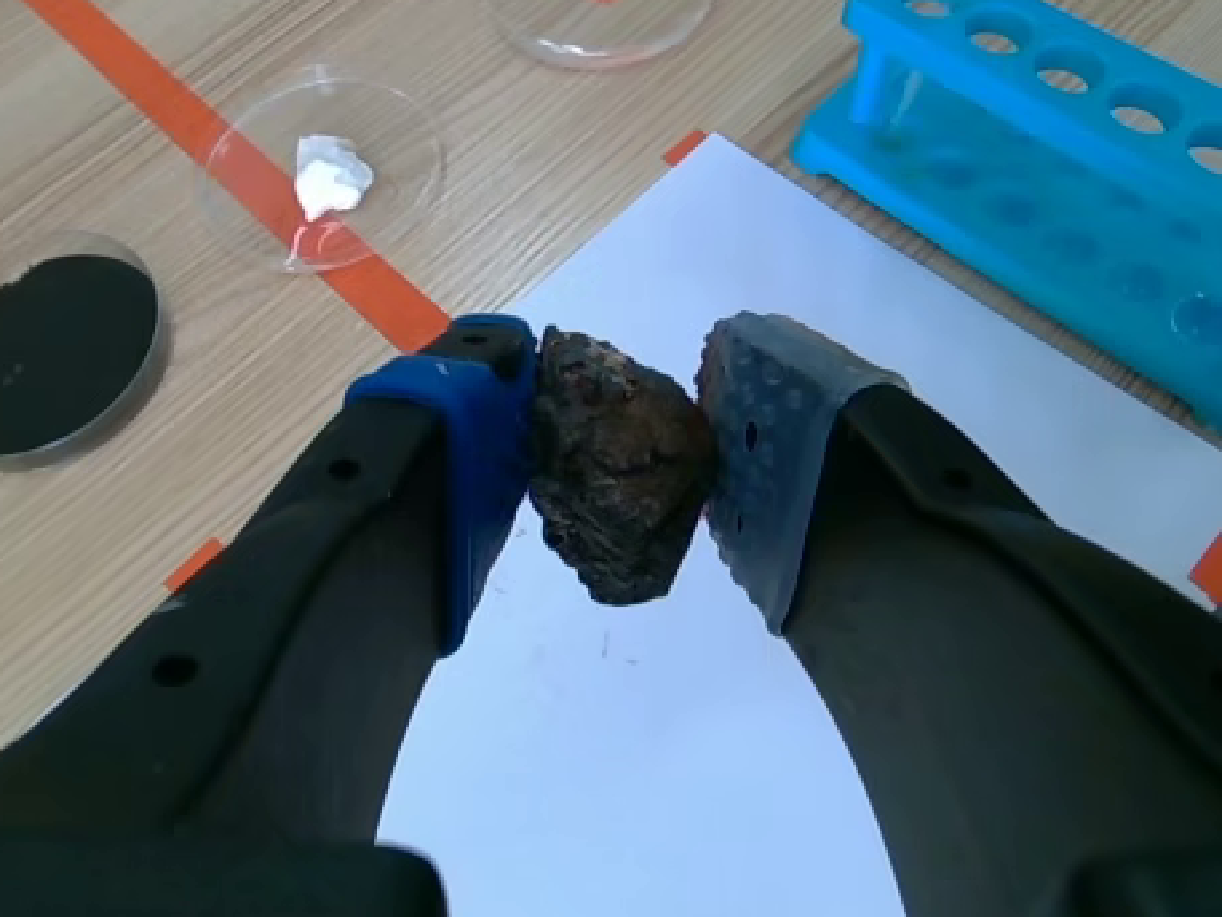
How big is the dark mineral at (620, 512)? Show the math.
Real size ≈ 3.5 cm
Edge pixels: (615, 603), (630, 360)
Apparent size = √((630 − 615)² + (603 − 360)²) = 243 px
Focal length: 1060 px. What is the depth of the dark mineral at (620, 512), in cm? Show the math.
Distance from the camera = focal length × real size ÷ apparent size = 1060 × 3.5 ÷ 243 = 15.3 cm
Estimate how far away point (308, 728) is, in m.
0.085
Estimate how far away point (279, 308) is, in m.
0.359
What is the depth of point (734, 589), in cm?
29.4
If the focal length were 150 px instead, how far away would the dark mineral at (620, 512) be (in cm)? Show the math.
Distance from the camera = focal length × real size ÷ apparent size = 150 × 3.5 ÷ 243 = 2.2 cm
